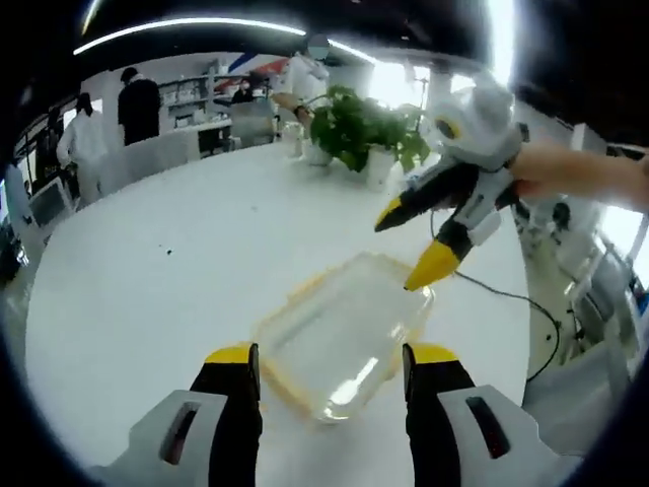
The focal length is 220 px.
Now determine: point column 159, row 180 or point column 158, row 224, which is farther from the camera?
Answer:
Point column 159, row 180
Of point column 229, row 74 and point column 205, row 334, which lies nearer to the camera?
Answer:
Point column 205, row 334
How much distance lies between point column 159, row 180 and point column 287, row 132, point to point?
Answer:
530 mm
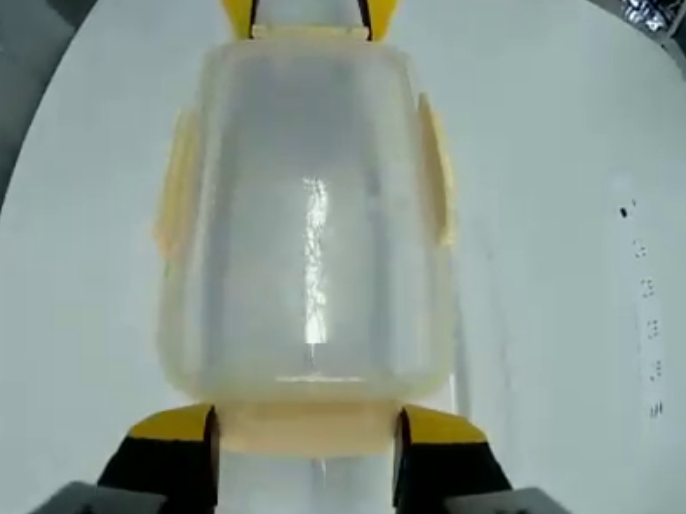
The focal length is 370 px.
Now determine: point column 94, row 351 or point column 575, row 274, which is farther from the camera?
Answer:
Point column 575, row 274
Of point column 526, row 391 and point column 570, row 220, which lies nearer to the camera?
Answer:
Point column 526, row 391
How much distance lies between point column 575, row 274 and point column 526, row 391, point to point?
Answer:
109 mm
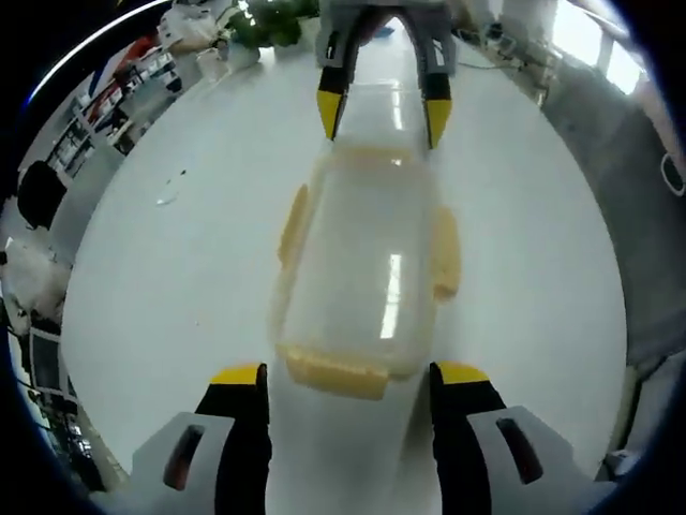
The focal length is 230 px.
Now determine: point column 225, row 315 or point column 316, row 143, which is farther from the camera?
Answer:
Point column 316, row 143
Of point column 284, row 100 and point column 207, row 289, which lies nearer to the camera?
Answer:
Point column 207, row 289
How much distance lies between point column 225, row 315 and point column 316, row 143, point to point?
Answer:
197 mm
